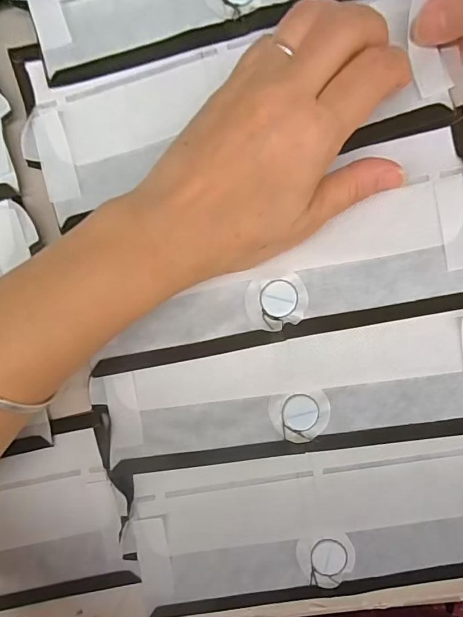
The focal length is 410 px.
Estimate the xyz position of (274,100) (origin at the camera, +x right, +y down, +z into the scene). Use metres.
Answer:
(0.022, -0.086, 0.206)

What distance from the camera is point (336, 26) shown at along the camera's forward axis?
213 millimetres

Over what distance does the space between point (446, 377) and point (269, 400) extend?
10.5cm

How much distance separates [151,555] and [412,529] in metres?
0.160

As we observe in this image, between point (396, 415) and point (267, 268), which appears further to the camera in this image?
point (267, 268)

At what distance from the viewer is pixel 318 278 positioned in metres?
0.244

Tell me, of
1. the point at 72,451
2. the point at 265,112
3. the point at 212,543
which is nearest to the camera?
the point at 265,112

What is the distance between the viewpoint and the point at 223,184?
8.38 inches

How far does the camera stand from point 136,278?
211 mm

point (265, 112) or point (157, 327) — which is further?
point (157, 327)

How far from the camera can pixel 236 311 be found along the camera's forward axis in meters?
0.250

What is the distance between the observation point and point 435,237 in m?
0.233

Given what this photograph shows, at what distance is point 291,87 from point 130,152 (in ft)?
0.370

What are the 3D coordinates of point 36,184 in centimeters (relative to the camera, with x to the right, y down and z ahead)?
(-10.9, -6.5, 28.7)

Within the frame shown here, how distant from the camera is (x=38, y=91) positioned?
294mm

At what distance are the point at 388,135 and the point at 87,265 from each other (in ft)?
0.577

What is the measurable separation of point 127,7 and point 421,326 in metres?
0.243

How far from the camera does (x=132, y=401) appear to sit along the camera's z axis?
0.845 ft

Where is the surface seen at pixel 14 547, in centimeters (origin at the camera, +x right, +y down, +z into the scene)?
(-13.5, 15.2, 25.5)

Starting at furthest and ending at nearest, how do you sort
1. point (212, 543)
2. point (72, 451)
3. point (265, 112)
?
point (72, 451), point (212, 543), point (265, 112)

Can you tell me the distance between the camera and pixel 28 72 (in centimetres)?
29.7

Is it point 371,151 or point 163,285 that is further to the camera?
point 371,151

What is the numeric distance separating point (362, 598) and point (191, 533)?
4.45 inches
